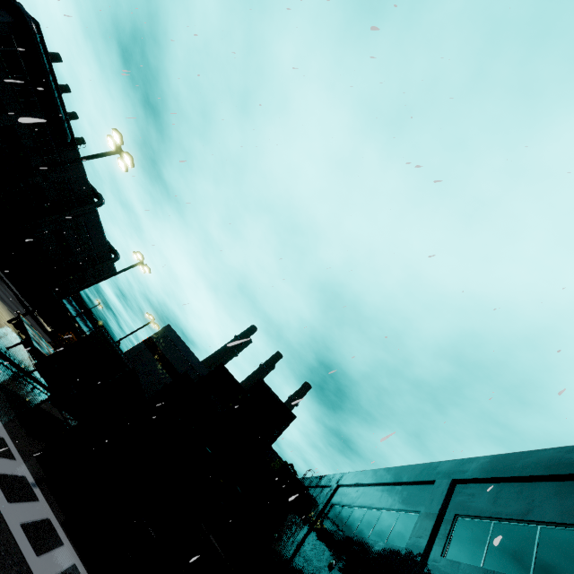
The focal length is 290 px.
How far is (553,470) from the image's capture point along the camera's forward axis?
8352 millimetres

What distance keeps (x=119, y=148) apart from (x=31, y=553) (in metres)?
18.2

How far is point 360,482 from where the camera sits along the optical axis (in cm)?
1738

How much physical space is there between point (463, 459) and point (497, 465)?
5.96ft

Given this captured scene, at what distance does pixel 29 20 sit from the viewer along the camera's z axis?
88.1 ft

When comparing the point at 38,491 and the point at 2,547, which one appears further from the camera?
the point at 38,491

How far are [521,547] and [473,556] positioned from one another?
5.13 feet

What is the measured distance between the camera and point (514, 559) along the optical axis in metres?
7.70

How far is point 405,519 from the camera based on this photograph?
12273mm

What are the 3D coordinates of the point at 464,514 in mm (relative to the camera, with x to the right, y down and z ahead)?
(6133, 7872, 9938)

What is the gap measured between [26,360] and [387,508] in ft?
72.0

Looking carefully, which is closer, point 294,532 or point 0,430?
point 0,430

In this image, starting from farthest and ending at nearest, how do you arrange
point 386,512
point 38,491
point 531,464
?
1. point 386,512
2. point 531,464
3. point 38,491

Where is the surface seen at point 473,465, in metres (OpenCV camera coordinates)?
(7.17, 6.90, 11.06)

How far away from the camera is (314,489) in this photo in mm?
23625

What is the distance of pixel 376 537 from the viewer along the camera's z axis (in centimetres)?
1290

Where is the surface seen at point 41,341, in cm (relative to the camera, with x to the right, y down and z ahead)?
(-1314, 291, 1538)

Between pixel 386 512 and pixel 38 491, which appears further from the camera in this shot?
pixel 386 512

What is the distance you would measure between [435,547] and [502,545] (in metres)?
2.45

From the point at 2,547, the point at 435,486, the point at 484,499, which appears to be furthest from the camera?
the point at 435,486

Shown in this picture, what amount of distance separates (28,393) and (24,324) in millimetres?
3783

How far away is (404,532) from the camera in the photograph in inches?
462

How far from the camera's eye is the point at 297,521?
21.2 metres
